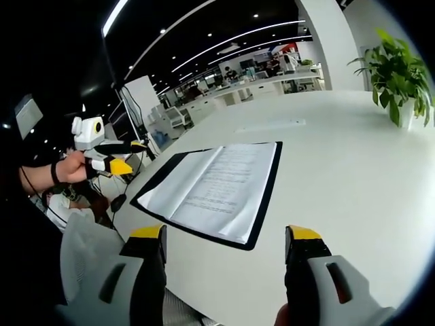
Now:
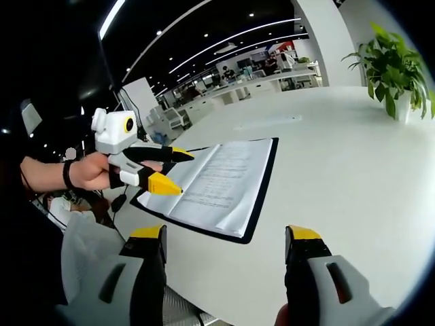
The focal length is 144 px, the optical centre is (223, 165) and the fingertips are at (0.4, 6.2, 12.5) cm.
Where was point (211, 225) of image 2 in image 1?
[213, 231]
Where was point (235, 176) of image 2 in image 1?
[239, 180]
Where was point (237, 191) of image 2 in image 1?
[240, 196]
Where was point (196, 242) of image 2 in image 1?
[197, 245]
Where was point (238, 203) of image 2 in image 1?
[242, 209]
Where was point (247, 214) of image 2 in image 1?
[251, 220]
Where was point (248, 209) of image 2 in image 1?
[252, 215]
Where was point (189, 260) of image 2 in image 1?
[191, 264]
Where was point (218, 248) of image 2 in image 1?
[220, 253]
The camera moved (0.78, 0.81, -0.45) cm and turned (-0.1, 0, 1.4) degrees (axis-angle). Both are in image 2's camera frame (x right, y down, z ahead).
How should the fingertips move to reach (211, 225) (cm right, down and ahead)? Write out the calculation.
In image 1: (213, 231)
Lens distortion: small
Without the rotation = (213, 231) rotated by (0.1, 0, -1.4) degrees = (215, 231)
Parallax in y = 231 - 225 = 6 px, too small to triangulate
Depth ≈ 23.5 cm
Right of the camera ≈ -2.1 cm
Down from the camera ≈ 10.5 cm
From the fingertips = (right, down, depth) - fingertips = (-2.1, 10.5, 23.5) - (0.4, 6.2, 12.5) = (-2.5, 4.3, 11.0) cm
Between the fingers? no
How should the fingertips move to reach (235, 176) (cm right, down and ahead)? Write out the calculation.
In image 1: (239, 180)
Lens distortion: small
Without the rotation = (239, 180) rotated by (0.1, 0, -1.4) degrees = (239, 179)
Parallax in x = 239 - 235 = 4 px, too small to triangulate
Depth ≈ 32.5 cm
Right of the camera ≈ 2.8 cm
Down from the camera ≈ 2.3 cm
From the fingertips = (right, down, depth) - fingertips = (2.8, 2.3, 32.5) - (0.4, 6.2, 12.5) = (2.4, -3.9, 20.0) cm
Between the fingers? no
